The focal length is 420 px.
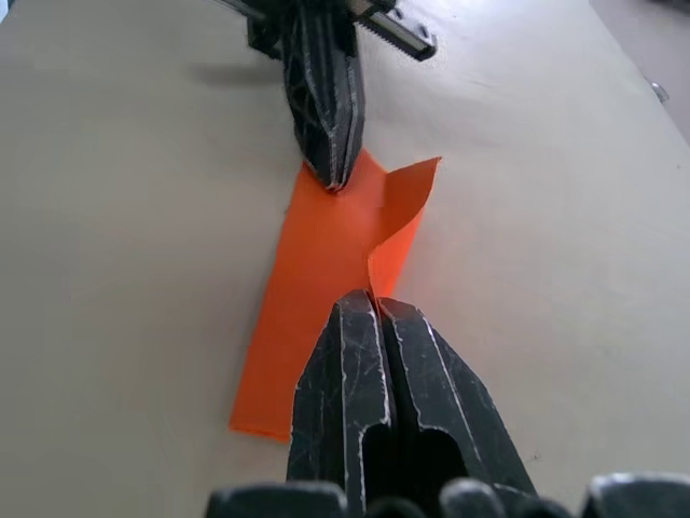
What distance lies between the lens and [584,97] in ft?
0.961

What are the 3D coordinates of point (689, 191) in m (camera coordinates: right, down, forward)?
(0.227, -0.042, 0.274)

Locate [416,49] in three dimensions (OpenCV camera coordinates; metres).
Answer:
(0.033, -0.096, 0.194)

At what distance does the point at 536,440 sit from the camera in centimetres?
14.1

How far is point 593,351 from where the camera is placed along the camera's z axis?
0.172 m

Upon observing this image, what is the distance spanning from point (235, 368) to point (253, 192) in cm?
6.7

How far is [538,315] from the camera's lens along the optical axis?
0.171m

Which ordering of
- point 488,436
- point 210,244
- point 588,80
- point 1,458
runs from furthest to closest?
1. point 588,80
2. point 210,244
3. point 1,458
4. point 488,436

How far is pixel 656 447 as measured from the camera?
0.516 feet

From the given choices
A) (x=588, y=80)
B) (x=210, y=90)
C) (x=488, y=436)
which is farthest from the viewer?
(x=588, y=80)

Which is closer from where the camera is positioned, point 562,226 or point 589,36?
point 562,226

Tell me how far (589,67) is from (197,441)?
0.365m

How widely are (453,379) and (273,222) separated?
102 mm

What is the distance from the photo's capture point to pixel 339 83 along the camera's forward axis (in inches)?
6.26

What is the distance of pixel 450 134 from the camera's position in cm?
21.6

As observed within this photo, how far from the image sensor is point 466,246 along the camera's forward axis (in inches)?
7.02

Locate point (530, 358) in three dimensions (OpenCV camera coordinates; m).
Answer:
(0.070, 0.039, 0.158)

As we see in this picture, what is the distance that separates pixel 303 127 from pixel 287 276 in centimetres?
6.0

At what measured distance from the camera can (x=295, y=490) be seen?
48 millimetres

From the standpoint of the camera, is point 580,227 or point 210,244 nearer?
point 210,244

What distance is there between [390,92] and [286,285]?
13.0cm

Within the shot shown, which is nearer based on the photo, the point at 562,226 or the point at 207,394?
the point at 207,394

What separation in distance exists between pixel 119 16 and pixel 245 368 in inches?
6.51
